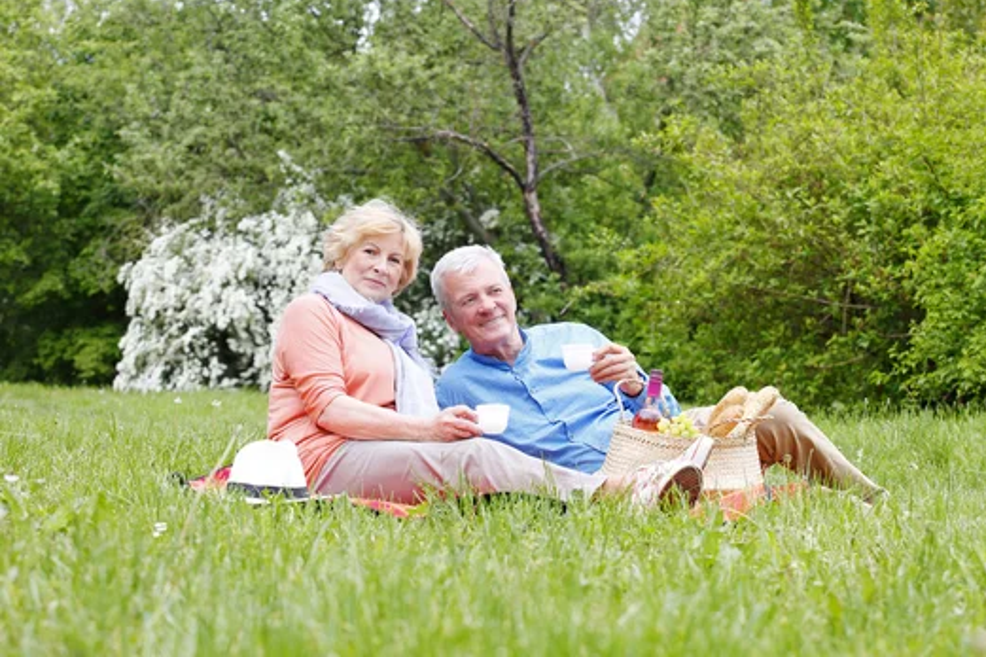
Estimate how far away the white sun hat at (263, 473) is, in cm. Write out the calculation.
Opposite edges: (226, 479), (306, 479)
True span ≈ 26.2 cm
Apparent span = 306 − 226 = 80 px
Focal length ≈ 1280 px
Distance = focal length × true span ÷ apparent span = 1280 × 26.2 ÷ 80 = 419.2 cm
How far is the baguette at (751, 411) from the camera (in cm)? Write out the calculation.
Opposite edges: (772, 386), (729, 437)
True span ≈ 23.3 cm
Apparent span = √((772 − 729)² + (437 − 386)²) = 67 px
Distance = focal length × true span ÷ apparent span = 1280 × 23.3 ÷ 67 = 445.1 cm
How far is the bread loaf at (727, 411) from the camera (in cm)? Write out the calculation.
Opposite edges: (743, 387), (712, 436)
True span ≈ 20.8 cm
Apparent span = √((743 − 712)² + (436 − 387)²) = 58 px
Distance = focal length × true span ÷ apparent span = 1280 × 20.8 ÷ 58 = 459.0 cm
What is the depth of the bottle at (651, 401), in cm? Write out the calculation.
Opposite edges: (661, 371), (640, 429)
True span ≈ 22.1 cm
Apparent span = √((661 − 640)² + (429 − 371)²) = 62 px
Distance = focal length × true span ÷ apparent span = 1280 × 22.1 ÷ 62 = 456.3 cm
